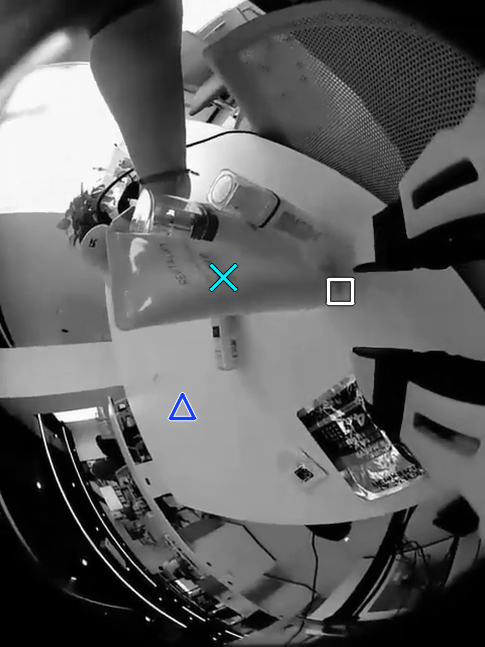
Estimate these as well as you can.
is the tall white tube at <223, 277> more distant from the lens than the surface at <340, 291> No
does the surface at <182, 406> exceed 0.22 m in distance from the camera Yes
